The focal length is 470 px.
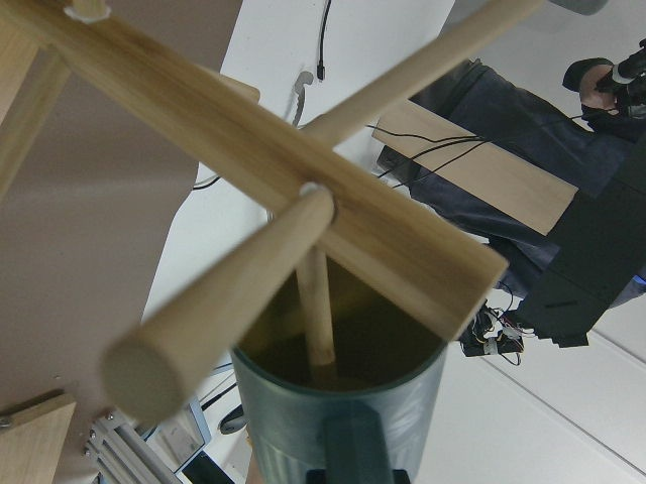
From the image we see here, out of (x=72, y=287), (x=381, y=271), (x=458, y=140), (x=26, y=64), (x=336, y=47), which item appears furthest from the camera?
(x=458, y=140)

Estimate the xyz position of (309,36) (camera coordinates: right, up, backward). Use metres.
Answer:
(-0.019, 0.286, -0.645)

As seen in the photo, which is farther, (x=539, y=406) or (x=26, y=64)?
(x=539, y=406)

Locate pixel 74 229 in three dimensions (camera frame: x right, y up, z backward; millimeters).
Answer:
(-201, 12, -378)

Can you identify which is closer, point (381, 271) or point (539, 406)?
point (381, 271)

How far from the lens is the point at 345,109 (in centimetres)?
13.6

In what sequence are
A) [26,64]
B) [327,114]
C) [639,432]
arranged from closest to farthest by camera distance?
[327,114], [26,64], [639,432]

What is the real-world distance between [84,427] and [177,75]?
1.733 feet

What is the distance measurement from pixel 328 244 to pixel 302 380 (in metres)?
0.10

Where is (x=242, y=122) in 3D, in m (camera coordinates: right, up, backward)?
(-0.022, 0.034, -0.130)

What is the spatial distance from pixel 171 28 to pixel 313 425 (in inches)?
12.63

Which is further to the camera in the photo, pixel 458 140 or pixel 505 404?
pixel 505 404

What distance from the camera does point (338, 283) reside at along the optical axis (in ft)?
0.58

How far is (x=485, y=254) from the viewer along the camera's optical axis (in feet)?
0.35

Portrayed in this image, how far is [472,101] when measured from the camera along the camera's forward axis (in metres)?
1.21

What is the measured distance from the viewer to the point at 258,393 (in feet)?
0.43

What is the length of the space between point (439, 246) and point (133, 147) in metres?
0.34

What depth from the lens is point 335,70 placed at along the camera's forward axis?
0.74 m

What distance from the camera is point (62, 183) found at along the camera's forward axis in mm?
345

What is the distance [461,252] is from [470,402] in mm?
2474

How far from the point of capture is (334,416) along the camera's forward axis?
120 mm

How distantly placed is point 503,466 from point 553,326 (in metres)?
1.77

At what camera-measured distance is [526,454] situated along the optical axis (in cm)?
223.0
